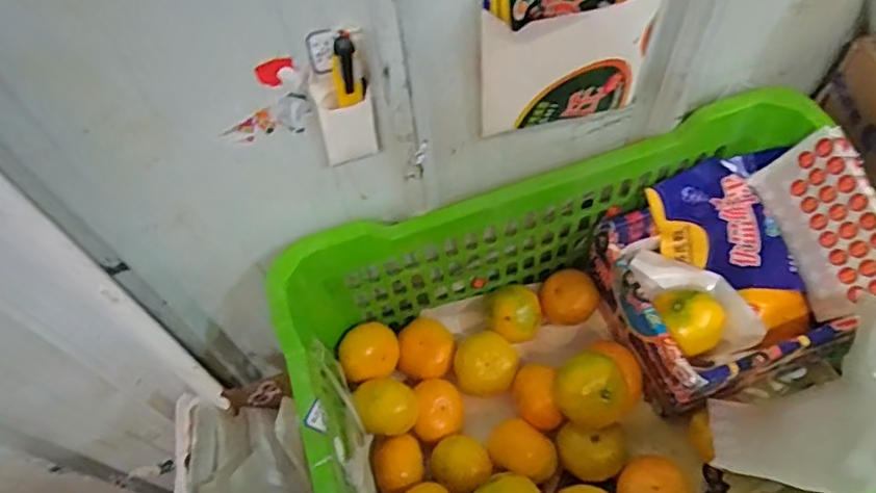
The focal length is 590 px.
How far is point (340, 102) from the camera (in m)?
0.366
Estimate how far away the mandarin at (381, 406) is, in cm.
52.3
